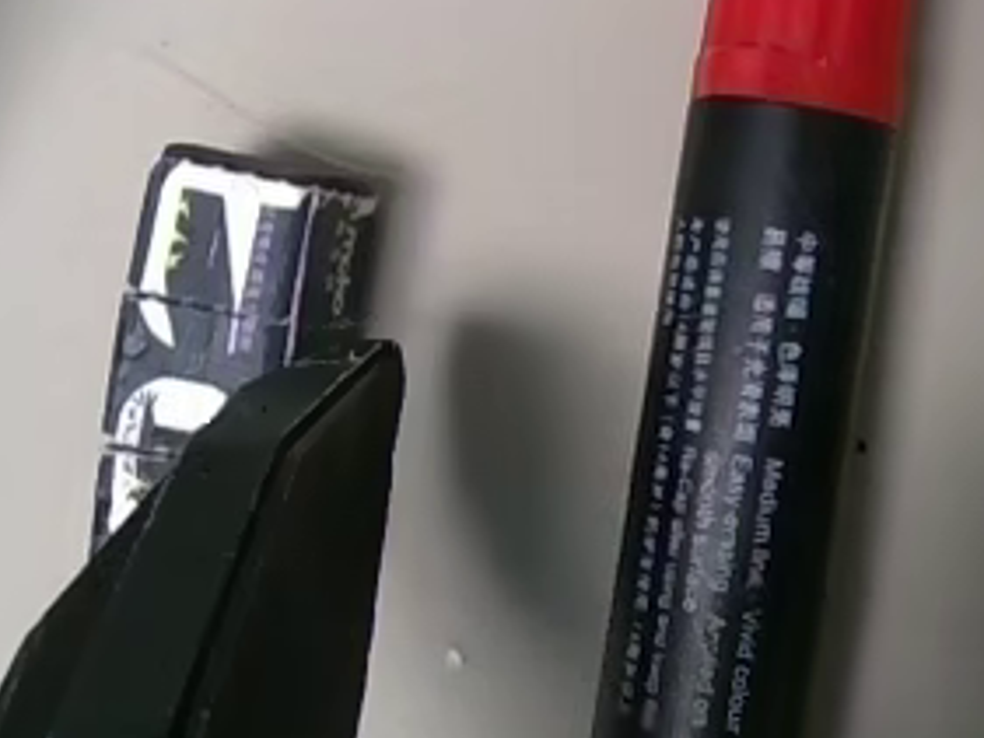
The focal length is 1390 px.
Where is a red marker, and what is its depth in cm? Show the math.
Location: (765, 313)
Opposite edges: (655, 318), (866, 351)
Size in the image = sqrt((866 - 655)^2 + (351 - 318)^2) = 214 px
True size ≈ 1.8 cm
Distance from the camera = focal length * true size / size in the image = 1390 * 1.8 / 214 = 11.7 cm
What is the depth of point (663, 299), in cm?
12.1
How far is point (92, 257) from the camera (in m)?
0.134
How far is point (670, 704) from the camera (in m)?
0.116
